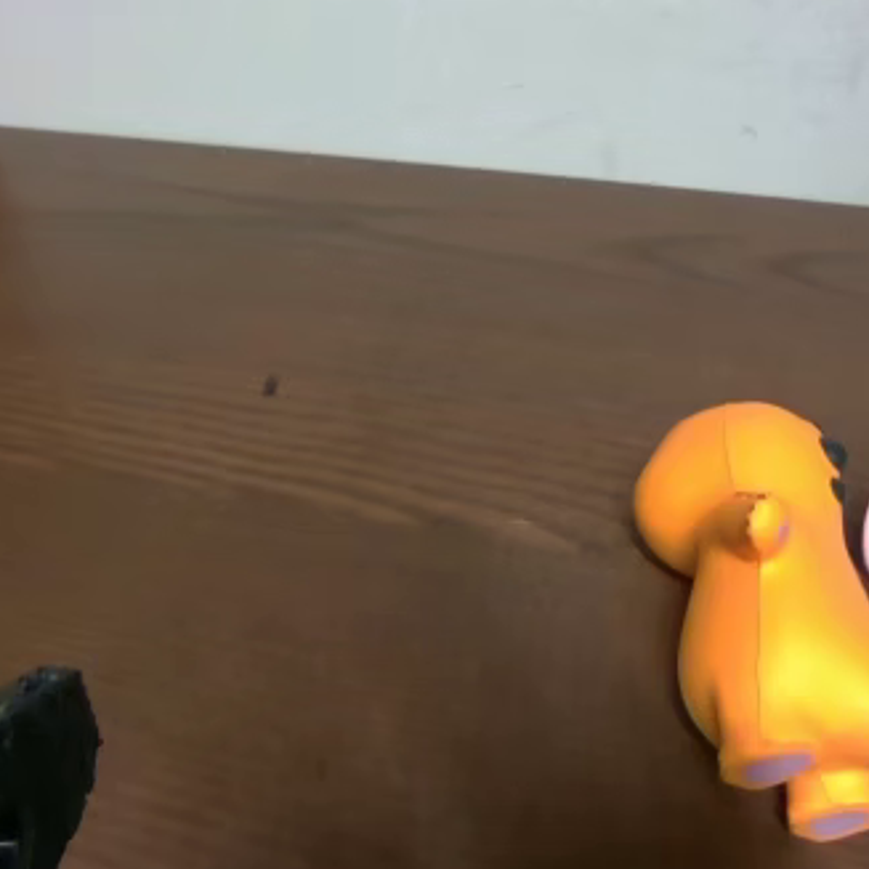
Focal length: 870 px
Input: What's the depth to the orange toy (cm)? Answer in JSON.
Output: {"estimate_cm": 22.3}
Input: Sideways distance, fingertips to the orange toy (cm)? Answer in JSON. Count right as positive.
Output: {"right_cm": 8.2}
